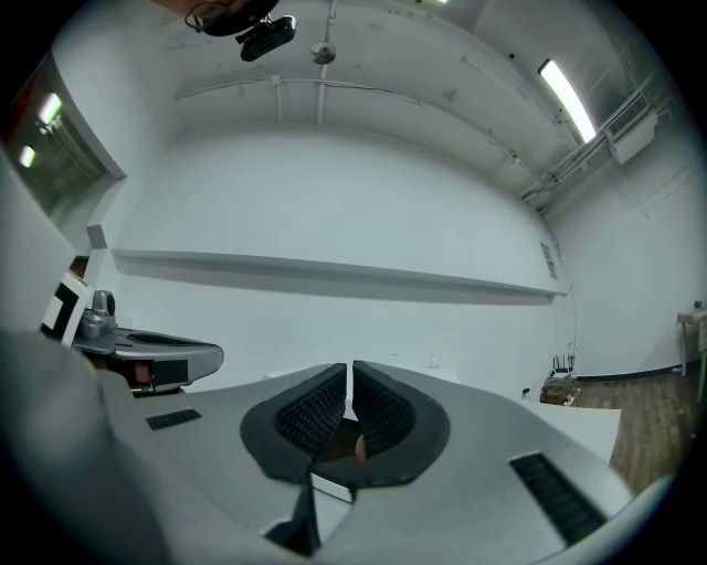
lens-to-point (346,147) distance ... 122 centimeters
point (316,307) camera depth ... 93 centimeters
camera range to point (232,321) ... 81 centimeters
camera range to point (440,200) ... 123 centimeters
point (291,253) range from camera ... 84 centimeters
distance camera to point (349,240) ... 94 centimeters
